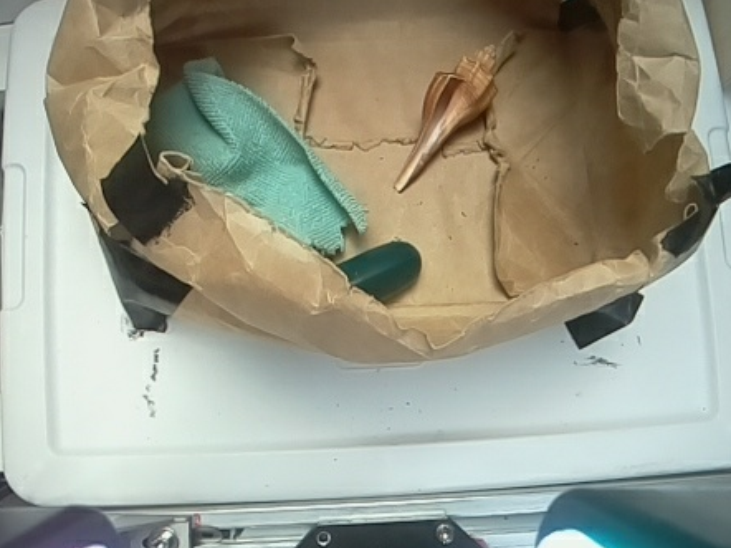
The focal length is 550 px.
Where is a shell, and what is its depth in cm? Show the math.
Pixel: (455, 108)
Endpoints: (429, 86), (466, 124)
Size in pixels = √((466 − 429)² + (124 − 86)²) = 53 px
Actual size ≈ 2.8 cm
Depth = focal length × actual size ÷ size in pixels = 550 × 2.8 ÷ 53 = 29.1 cm
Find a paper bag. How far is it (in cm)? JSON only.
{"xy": [358, 317], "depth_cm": 16.6}
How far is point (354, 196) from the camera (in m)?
0.295
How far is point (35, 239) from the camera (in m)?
0.305
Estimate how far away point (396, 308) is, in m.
0.285
